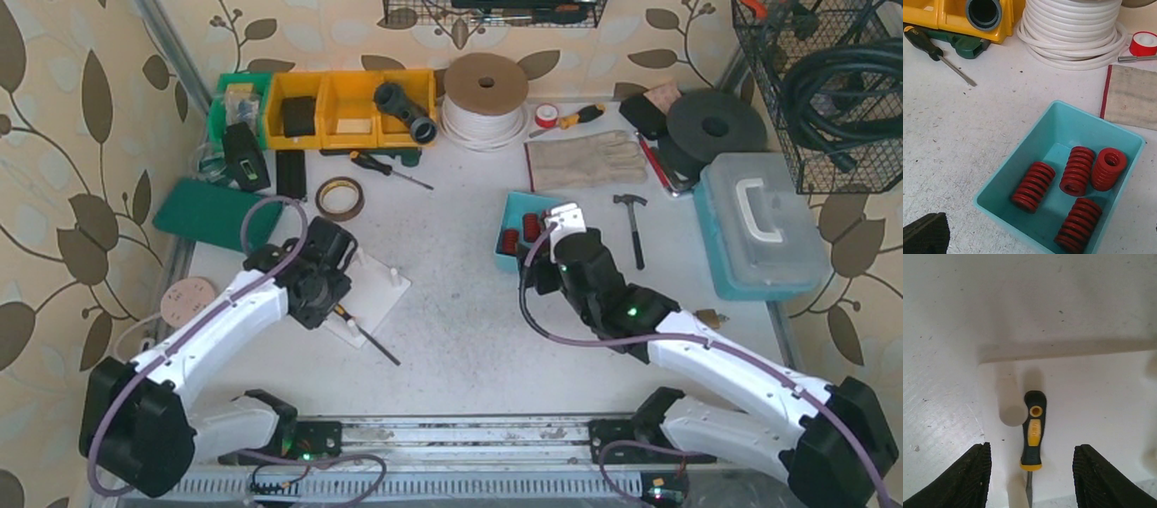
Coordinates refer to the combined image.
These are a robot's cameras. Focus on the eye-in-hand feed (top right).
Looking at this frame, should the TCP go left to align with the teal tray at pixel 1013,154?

Yes

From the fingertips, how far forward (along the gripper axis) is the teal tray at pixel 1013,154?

Approximately 12.7 centimetres.

